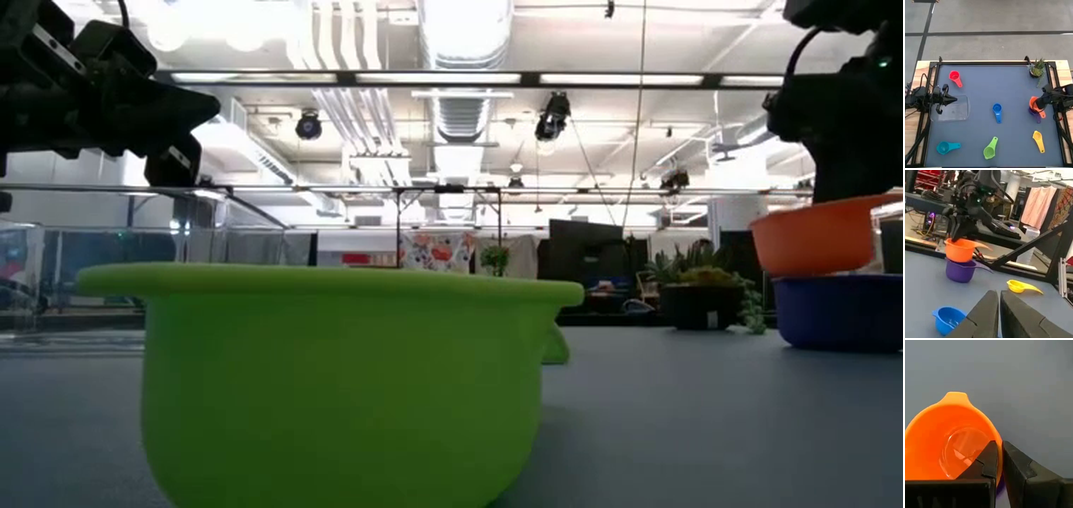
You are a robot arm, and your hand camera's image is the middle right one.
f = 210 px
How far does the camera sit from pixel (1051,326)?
About 3 in.
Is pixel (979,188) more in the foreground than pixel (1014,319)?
No.
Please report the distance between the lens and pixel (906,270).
About 23 in.
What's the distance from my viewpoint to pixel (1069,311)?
About 24 in.
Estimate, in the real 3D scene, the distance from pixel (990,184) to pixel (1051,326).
About 21 in.
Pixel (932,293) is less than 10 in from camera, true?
No.
